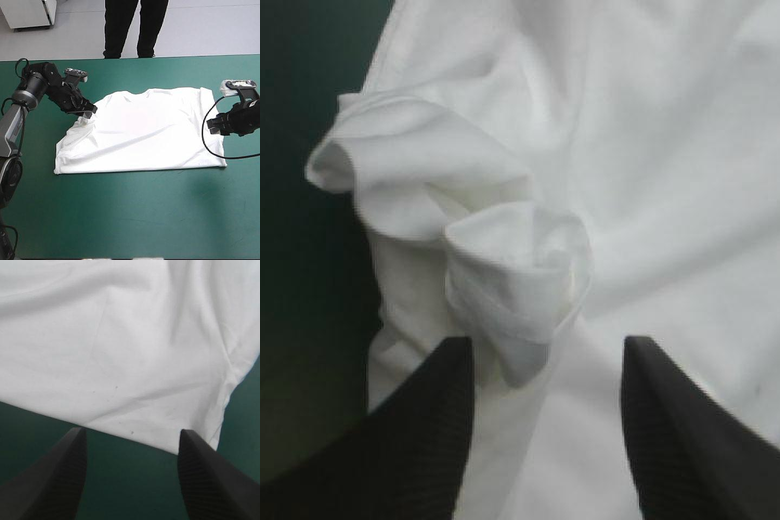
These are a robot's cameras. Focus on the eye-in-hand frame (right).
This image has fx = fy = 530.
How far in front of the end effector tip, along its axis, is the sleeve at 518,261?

17 mm

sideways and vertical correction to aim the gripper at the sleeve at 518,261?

8 mm to the left; 20 mm up

